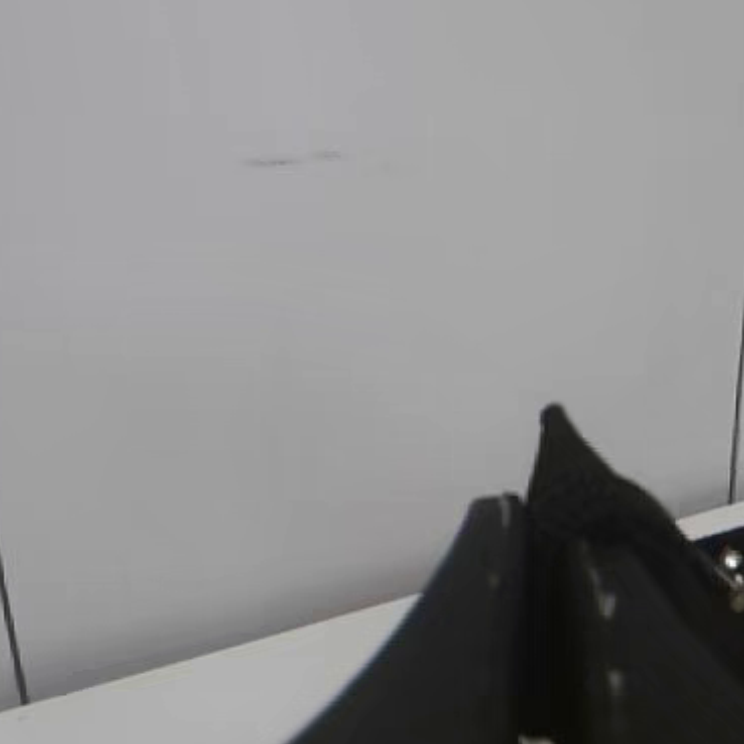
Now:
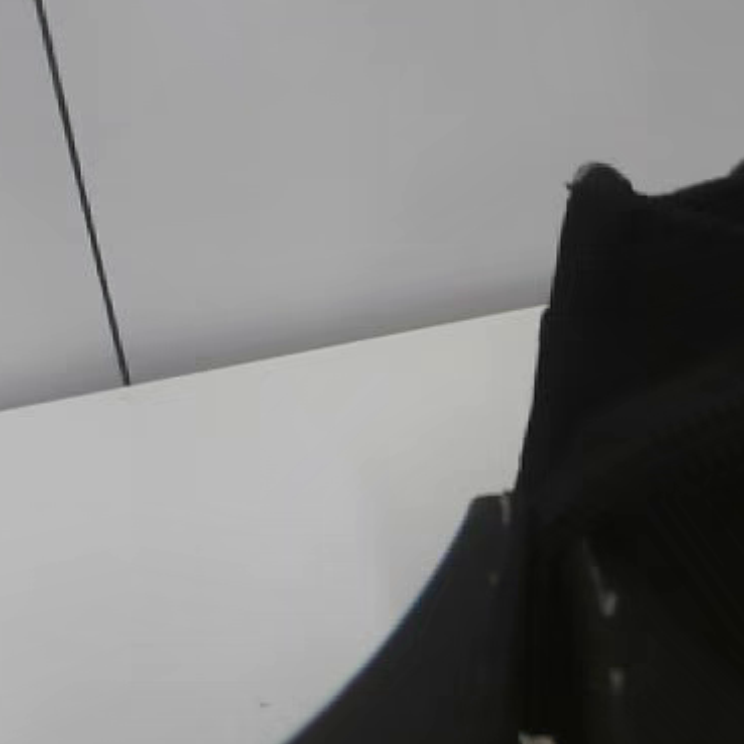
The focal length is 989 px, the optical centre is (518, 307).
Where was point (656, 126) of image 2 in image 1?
[526, 411]
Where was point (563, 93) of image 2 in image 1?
[438, 389]
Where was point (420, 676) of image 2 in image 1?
on the gripper
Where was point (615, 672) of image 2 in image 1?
on the gripper
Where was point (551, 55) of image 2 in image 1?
[425, 357]
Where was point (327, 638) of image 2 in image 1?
out of view
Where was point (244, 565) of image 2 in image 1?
out of view
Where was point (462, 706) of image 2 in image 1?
on the gripper
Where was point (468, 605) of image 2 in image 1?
on the gripper
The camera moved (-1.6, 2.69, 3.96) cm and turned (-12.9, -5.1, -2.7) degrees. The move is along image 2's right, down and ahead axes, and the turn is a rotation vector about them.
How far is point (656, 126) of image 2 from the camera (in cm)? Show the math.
Match in image 1: (526, 411)
Lens distortion: small
With the camera's turn undone = (526, 411) rotated by (12.9, 5.1, 2.7) degrees = (615, 190)
Parallax in y = 190 - 126 = 64 px
Pixels from centre = 190 - 307 = -117 px
Depth = (focal length * move down - pixels from centre * move ahead) / parallax = (989 * 2.69 - (-117) * 3.96) / 64 = (2660.41 - (-463.32)) / 64 = 3123.73 / 64 = 48.8 cm
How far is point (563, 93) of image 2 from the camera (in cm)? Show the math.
Match in image 1: (438, 389)
Lens distortion: small
With the camera's turn undone = (438, 389) rotated by (12.9, 5.1, 2.7) degrees = (528, 163)
Parallax in y = 163 - 93 = 70 px
Pixels from centre = 163 - 307 = -144 px
Depth = (focal length * move down - pixels from centre * move ahead) / parallax = (989 * 2.69 - (-144) * 3.96) / 70 = (2660.41 - (-570.24)) / 70 = 3230.65 / 70 = 46.2 cm
